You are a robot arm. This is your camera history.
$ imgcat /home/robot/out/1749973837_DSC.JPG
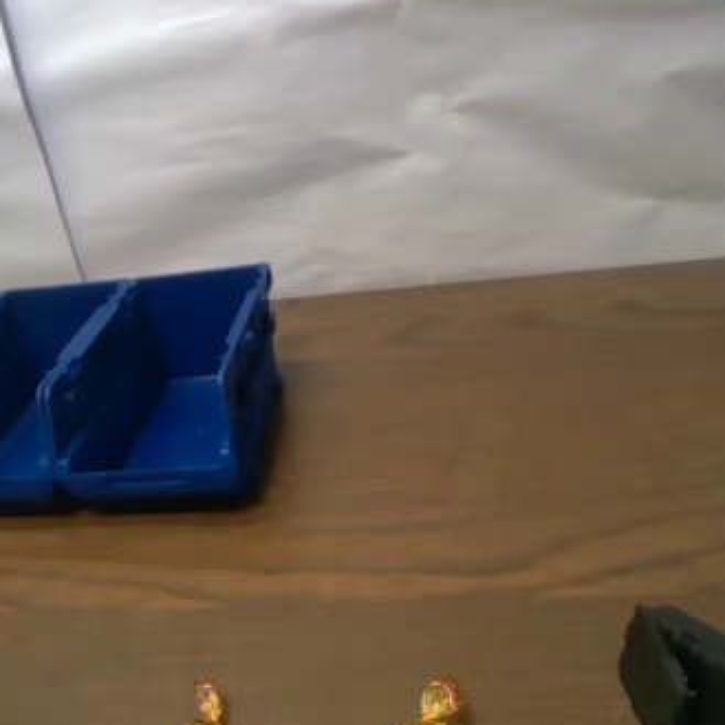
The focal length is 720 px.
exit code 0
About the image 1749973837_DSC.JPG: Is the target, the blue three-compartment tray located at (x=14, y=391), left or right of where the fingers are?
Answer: Left.
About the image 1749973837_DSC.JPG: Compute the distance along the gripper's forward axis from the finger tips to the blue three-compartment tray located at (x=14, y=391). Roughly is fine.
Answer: Around 361 mm to go.
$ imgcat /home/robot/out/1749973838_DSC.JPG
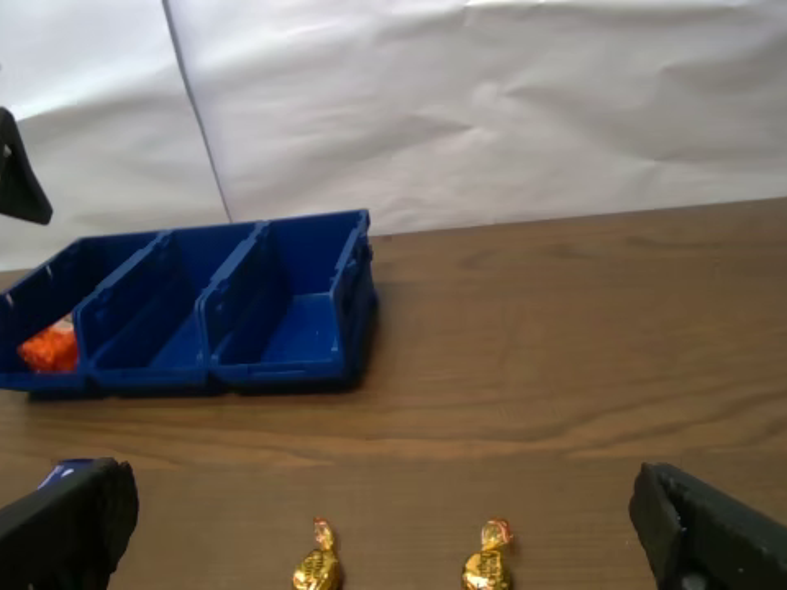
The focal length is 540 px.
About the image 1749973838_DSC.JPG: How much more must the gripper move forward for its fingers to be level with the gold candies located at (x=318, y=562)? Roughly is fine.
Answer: 95 mm ahead.
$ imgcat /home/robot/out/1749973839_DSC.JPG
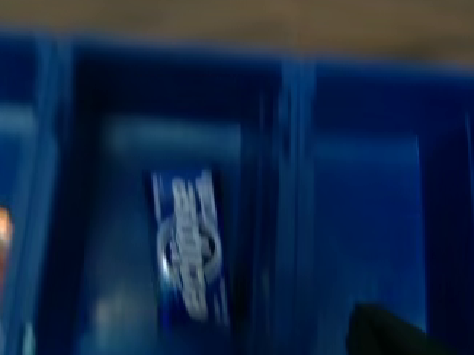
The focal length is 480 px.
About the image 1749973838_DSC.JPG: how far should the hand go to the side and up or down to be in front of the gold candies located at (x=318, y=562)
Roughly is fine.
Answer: 36 mm to the left and 162 mm down, then it's aligned.
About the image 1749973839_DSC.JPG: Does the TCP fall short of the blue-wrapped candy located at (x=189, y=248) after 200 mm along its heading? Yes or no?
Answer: no
